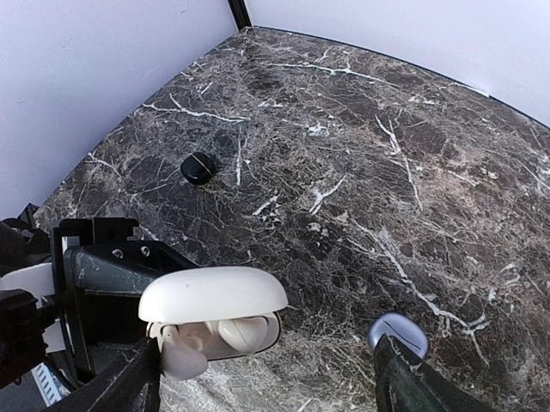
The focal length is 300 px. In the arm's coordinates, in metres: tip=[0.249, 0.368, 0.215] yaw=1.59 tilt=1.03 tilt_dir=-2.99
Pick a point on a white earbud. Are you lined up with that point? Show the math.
White earbud: at (245, 334)
Where the gripper would land if it went straight down: (312, 367)
Offset right in the picture ≈ -0.009 m
Offset up in the picture ≈ 0.008 m
Picture right, in the arm's axes = (cos(yaw), sin(yaw)) = (cos(1.59), sin(1.59)) = (-0.019, 1.000)
Picture up, in the arm's axes = (-sin(yaw), cos(yaw)) = (-1.000, -0.019)
Move = offset right × picture right + offset up × picture up = -0.009 × (-0.019, 1.000) + 0.008 × (-1.000, -0.019) = (-0.008, -0.009) m
Target = tip + move = (0.249, 0.368) + (-0.008, -0.009) = (0.241, 0.359) m
Distance to move = √((-0.008)² + (-0.009)²) = 0.012 m
Lined up (within 0.02 m)? 0.012 < 0.02, so yes
